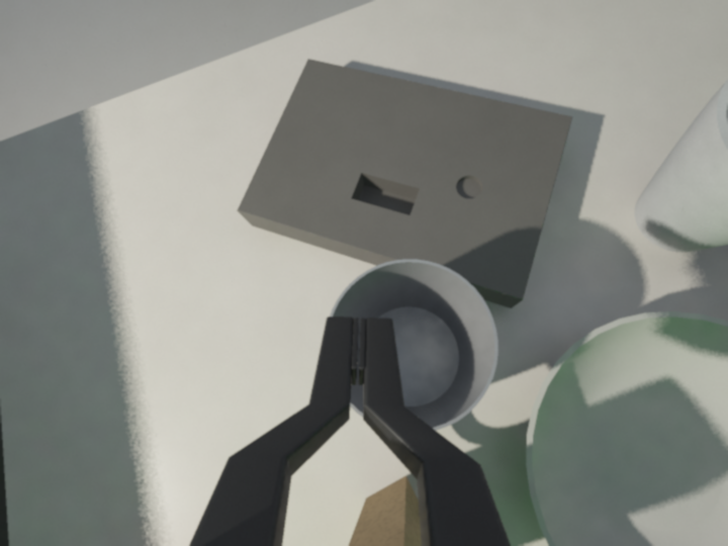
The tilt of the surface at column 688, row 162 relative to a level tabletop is 82°.
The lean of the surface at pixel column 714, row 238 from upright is 10°.
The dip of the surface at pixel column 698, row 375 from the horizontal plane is 39°.
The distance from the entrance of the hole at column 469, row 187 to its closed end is 4 mm.
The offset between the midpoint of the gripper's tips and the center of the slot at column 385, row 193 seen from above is 107 mm.
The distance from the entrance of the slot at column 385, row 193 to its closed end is 18 mm.
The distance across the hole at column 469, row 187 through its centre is 17 mm.
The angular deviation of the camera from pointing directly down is 17°.
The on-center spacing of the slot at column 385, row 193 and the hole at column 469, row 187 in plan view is 56 mm.
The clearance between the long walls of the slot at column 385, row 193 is 21 mm.
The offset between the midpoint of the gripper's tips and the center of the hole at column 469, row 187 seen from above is 123 mm.
